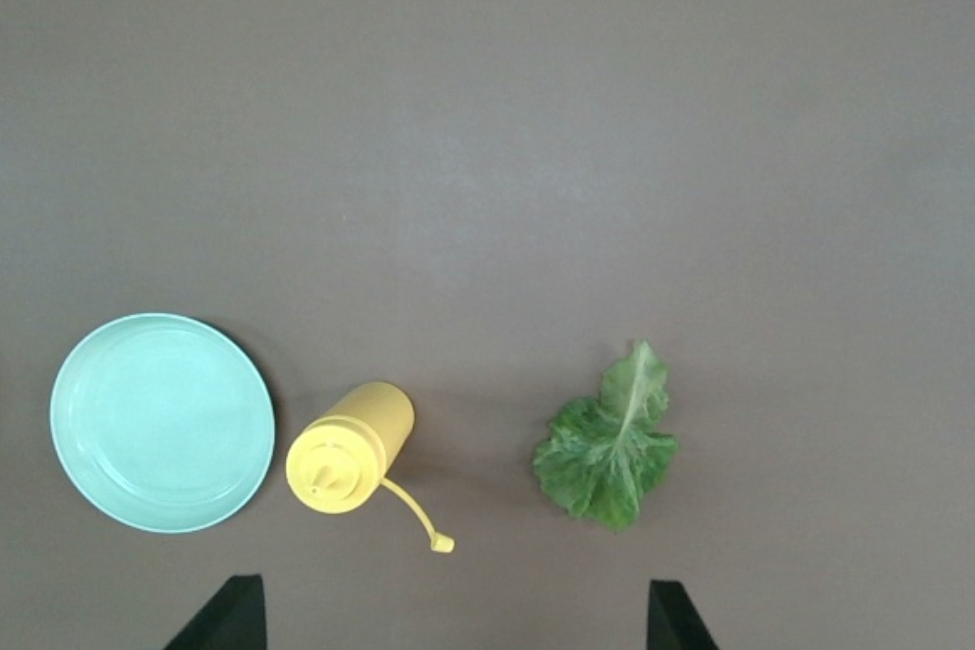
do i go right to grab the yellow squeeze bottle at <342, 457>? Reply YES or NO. NO
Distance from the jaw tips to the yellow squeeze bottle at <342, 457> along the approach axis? 245 millimeters
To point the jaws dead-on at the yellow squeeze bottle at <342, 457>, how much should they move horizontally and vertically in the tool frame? left by 90 millimeters and down by 30 millimeters
